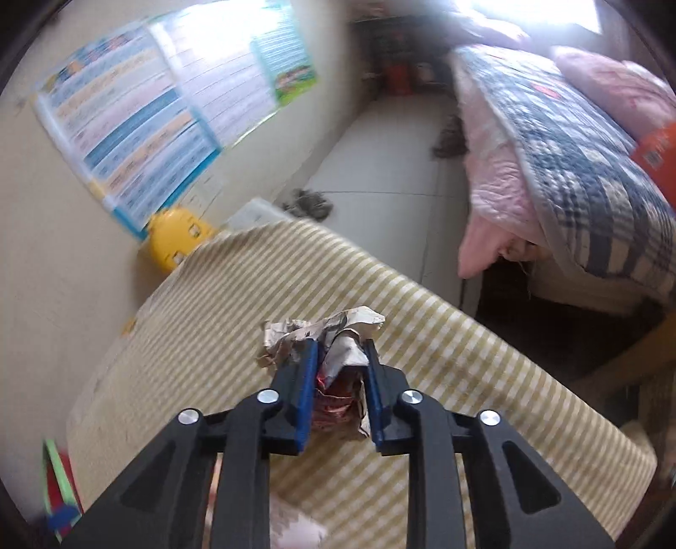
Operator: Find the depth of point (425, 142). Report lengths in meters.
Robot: 1.132
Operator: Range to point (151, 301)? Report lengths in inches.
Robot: 10.7
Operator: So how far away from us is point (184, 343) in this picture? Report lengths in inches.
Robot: 8.5
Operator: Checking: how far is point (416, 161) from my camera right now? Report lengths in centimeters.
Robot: 105.0
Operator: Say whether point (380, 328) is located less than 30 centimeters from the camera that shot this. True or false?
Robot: True.
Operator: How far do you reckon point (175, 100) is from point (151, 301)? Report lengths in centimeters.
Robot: 62.5
